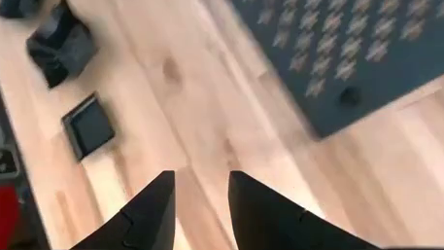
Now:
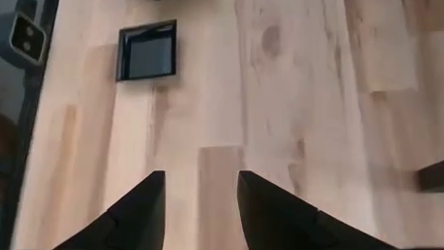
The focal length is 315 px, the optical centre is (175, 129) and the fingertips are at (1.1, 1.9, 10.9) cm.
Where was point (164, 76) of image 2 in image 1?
[109, 140]
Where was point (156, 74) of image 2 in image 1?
[104, 141]
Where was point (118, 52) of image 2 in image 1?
[68, 136]
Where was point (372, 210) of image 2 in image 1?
[298, 170]
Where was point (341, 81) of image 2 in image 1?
[233, 78]
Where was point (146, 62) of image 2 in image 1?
[92, 134]
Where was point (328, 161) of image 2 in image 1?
[252, 146]
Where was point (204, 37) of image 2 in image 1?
[122, 91]
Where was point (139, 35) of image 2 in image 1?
[77, 115]
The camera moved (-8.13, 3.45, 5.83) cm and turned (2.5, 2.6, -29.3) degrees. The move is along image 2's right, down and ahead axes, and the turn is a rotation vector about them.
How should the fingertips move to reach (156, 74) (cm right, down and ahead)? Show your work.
Match in image 1: (104, 141)
Lens distortion: small
Corrected for the turn = (104, 141) rotated by (-2.5, -2.6, 29.3) degrees = (89, 114)
Shift in x = 89 - 156 = -67 px
Pixels from centre = 89 - 175 = -86 px
Depth = (focal length · move right - pixels from centre · move ahead) / shift = (315 · (-8.13) - (-86) · 5.83) / (-67) = (-2560.95 - (-501.38)) / (-67) = -2059.57 / (-67) = 30.7 cm
Right of the camera = (x - centre x) · depth / focal length = (156 - 175) · 30.7 / 315 = -1.9 cm
Down from the camera = (y - centre y) · depth / focal length = (74 - 129) · 30.7 / 315 = -5.4 cm
From the fingertips = (right, down, depth) - fingertips = (-1.9, -5.4, 30.7) - (1.1, 1.9, 10.9) = (-3.0, -7.3, 19.8) cm
Between the fingers? no
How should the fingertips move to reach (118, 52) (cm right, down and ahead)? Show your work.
Match in image 1: (68, 136)
Lens distortion: small
Corrected for the turn = (68, 136) rotated by (-2.5, -2.6, 29.3) degrees = (60, 92)
Shift in x = 60 - 118 = -58 px
Pixels from centre = 60 - 175 = -115 px
Depth = (focal length · move right - pixels from centre · move ahead) / shift = (315 · (-8.13) - (-115) · 5.83) / (-58) = (-2560.95 - (-670.45)) / (-58) = -1890.5 / (-58) = 32.6 cm
Right of the camera = (x - centre x) · depth / focal length = (118 - 175) · 32.6 / 315 = -5.9 cm
Down from the camera = (y - centre y) · depth / focal length = (52 - 129) · 32.6 / 315 = -8.0 cm
From the fingertips = (right, down, depth) - fingertips = (-5.9, -8.0, 32.6) - (1.1, 1.9, 10.9) = (-7.0, -9.9, 21.7) cm
Between the fingers? no
